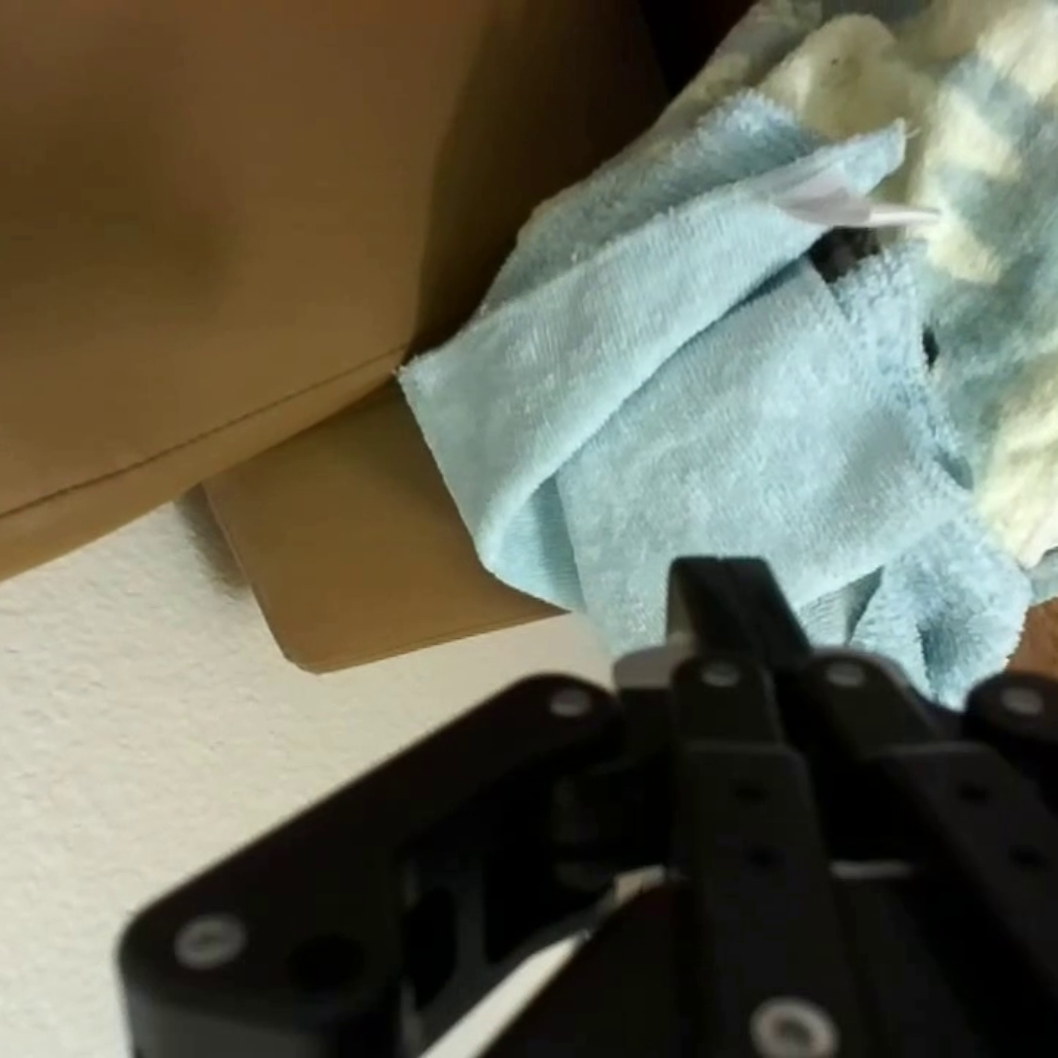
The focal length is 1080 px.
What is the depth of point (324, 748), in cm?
52.2
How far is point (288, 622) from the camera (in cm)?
42.7
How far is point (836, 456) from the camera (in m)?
0.28
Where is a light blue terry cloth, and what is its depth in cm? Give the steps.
Location: (675, 406)
Endpoints: (457, 505), (924, 374)
Span in pixels = √((924 - 457)² + (505 - 374)²) = 485 px
Actual span ≈ 13.8 cm
Distance = focal length × actual span / span in pixels = 1080 × 13.8 / 485 = 30.7 cm
